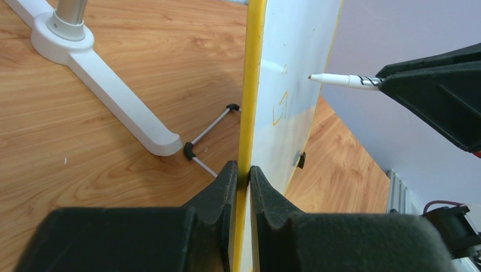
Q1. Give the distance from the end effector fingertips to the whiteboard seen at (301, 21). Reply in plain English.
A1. Straight-line range from the fingertips to the whiteboard seen at (301, 21): 104 mm.

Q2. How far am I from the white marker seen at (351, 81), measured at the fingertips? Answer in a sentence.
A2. Measured at the fingertips, my distance to the white marker seen at (351, 81) is 110 mm.

